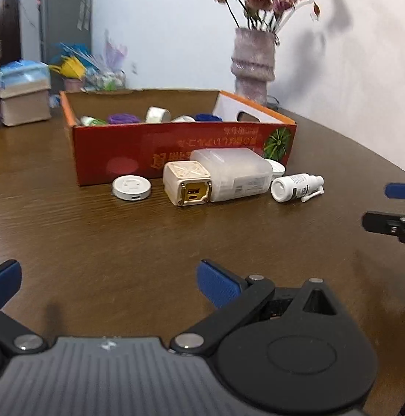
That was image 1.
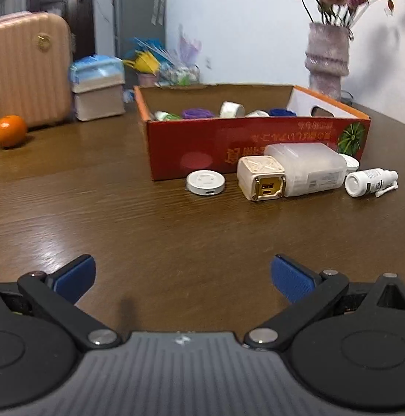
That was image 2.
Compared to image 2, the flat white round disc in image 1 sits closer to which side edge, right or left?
left
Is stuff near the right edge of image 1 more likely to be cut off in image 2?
yes
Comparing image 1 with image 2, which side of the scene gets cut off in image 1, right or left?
left
